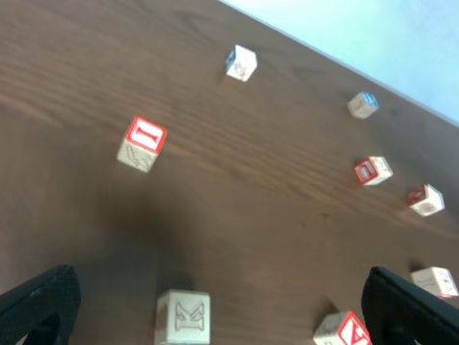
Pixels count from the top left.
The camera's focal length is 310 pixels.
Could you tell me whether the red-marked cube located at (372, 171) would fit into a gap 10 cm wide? yes
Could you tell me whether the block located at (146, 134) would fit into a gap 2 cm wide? no
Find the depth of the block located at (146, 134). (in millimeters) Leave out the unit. 264
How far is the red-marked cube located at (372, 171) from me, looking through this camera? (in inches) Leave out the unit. 16.5
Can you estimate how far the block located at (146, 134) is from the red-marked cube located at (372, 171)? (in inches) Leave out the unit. 12.3
